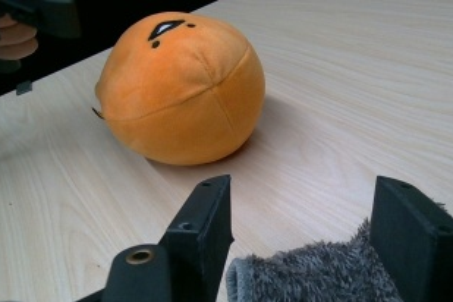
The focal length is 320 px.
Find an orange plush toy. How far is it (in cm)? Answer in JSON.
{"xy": [181, 84], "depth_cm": 20.1}
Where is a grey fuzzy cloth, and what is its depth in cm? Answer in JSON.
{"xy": [315, 301], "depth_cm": 13.4}
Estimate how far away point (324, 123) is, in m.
0.28
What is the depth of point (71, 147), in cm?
33.7
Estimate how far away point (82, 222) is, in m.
0.25
